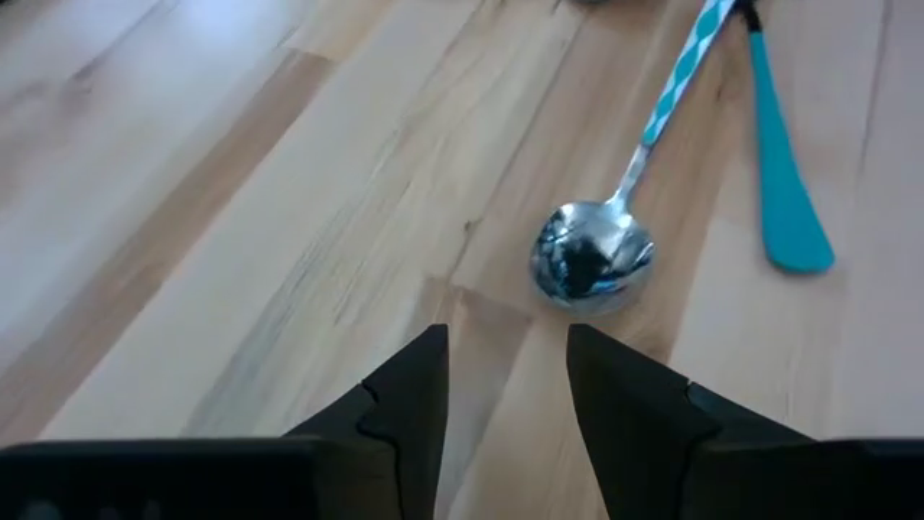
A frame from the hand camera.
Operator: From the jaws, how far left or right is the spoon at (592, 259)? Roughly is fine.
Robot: 3 centimeters to the right
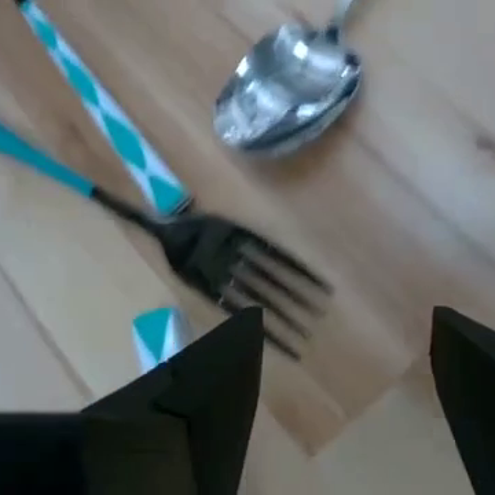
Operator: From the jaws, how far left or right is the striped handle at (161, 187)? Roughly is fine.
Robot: 6 centimeters to the left
